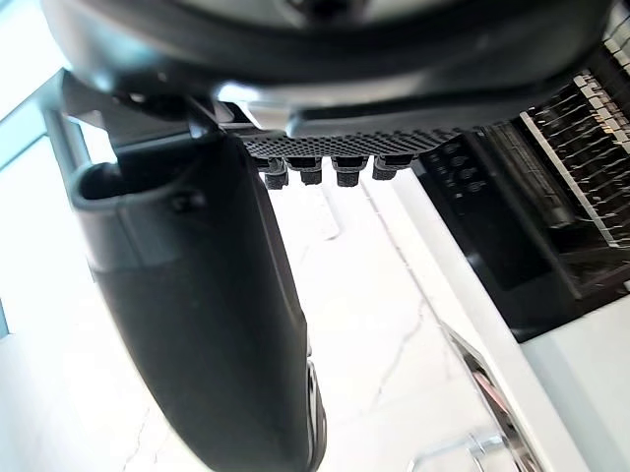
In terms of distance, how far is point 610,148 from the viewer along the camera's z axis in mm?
455

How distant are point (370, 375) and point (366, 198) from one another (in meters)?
0.584

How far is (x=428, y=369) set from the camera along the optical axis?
0.916 metres

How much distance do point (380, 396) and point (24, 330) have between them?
1.460 meters

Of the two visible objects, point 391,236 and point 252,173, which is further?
point 391,236

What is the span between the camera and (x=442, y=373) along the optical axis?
0.906 m

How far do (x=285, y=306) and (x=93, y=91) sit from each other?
5.4cm

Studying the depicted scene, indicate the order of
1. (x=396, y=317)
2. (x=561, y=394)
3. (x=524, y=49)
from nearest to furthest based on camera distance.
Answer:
(x=524, y=49) → (x=561, y=394) → (x=396, y=317)

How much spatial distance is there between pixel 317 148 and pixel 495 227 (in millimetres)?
445

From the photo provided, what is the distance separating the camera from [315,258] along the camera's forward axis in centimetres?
104.6

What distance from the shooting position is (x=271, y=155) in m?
0.101

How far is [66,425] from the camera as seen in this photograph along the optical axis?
3.667ft

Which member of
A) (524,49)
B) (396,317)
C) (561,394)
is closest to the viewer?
(524,49)

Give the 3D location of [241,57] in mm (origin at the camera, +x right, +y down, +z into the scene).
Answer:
(-13, -28, 46)

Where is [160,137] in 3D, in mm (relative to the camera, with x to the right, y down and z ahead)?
(-28, -18, 51)

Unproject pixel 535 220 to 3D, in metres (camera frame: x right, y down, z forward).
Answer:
(0.322, -0.028, 0.449)

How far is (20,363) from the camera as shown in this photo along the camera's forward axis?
120.3 centimetres

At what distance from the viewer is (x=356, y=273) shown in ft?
3.305

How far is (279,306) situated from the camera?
6.5cm

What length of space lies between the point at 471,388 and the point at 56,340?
1.526m

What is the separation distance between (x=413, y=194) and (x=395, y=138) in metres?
0.384

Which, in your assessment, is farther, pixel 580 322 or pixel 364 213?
pixel 364 213

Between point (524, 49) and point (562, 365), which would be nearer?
point (524, 49)
